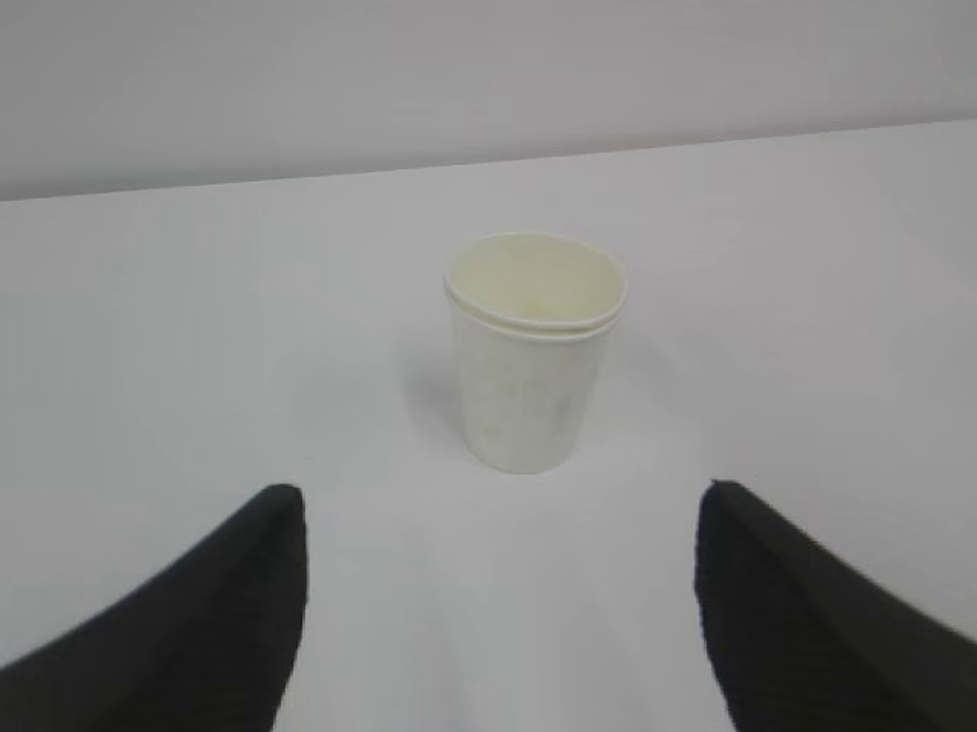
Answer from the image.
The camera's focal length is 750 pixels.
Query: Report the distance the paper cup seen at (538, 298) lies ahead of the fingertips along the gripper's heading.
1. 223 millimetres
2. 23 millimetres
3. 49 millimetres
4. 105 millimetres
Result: 1
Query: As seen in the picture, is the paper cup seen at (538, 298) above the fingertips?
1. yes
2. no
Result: 1
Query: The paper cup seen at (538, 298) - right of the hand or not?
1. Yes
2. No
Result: 1
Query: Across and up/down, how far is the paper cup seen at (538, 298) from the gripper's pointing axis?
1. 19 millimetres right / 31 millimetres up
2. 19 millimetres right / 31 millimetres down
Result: 2
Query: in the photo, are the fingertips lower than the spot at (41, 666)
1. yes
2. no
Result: 2
